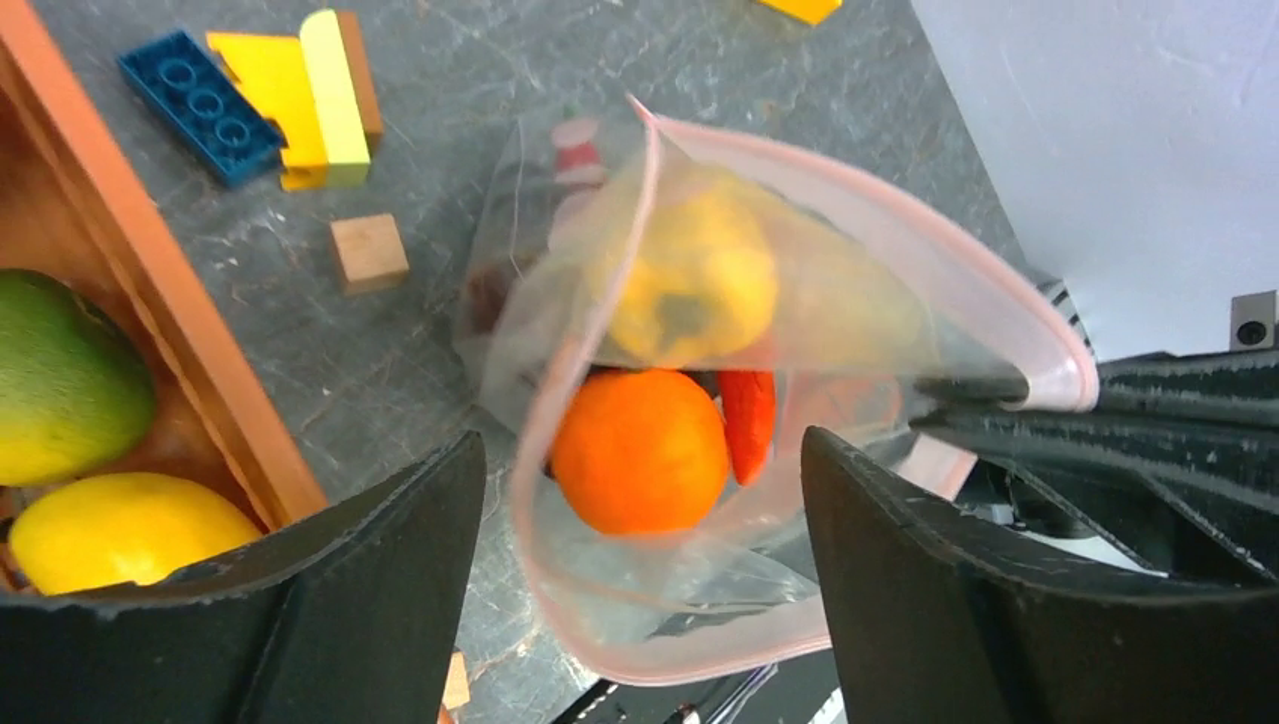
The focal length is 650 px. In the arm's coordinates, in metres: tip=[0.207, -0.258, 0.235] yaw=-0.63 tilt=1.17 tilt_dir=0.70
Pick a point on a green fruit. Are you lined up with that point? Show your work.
Green fruit: at (77, 391)
Spot straight below the gripper: (434, 485)
Gap right in the picture ≈ -0.131 m
Gap up in the picture ≈ 0.024 m
Picture right, in the arm's axes = (cos(yaw), sin(yaw)) = (cos(-0.63), sin(-0.63)) = (0.808, -0.589)
Picture up, in the arm's axes = (-sin(yaw), cos(yaw)) = (0.589, 0.808)
Move = gap right × picture right + gap up × picture up = -0.131 × (0.808, -0.589) + 0.024 × (0.589, 0.808) = (-0.092, 0.097) m
Target = tip + move = (0.207, -0.258) + (-0.092, 0.097) = (0.115, -0.161) m
Distance to move = √((-0.092)² + 0.097²) = 0.134 m
Lined up (within 0.02 m)? 0.134 ≥ 0.02, so no
